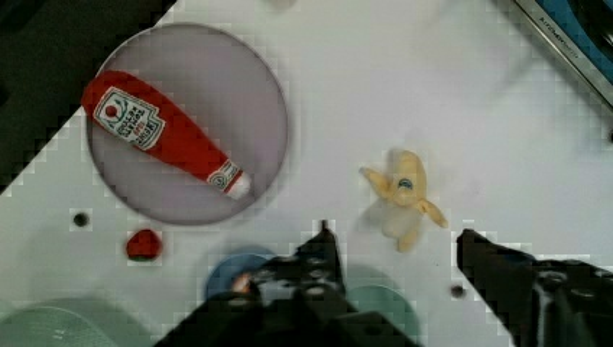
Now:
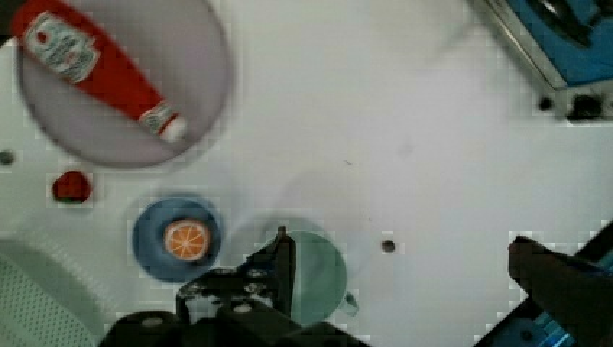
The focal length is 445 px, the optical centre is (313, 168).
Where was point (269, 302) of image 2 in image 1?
on the gripper
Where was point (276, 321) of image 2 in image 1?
on the gripper
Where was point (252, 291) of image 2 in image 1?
on the gripper
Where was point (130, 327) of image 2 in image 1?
on the gripper
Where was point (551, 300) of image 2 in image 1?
on the gripper
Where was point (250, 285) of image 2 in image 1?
on the gripper
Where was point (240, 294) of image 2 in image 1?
on the gripper
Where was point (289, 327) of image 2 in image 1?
on the gripper
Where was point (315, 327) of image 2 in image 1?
on the gripper
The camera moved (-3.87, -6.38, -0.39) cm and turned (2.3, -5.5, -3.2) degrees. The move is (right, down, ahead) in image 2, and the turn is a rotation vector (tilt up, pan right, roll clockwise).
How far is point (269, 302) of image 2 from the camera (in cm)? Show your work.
In image 1: it moves with the camera, so can't triangulate
Depth by eye ≈ 10.8 cm
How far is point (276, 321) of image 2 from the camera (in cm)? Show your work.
In image 1: it moves with the camera, so can't triangulate
Depth by eye ≈ 9.6 cm
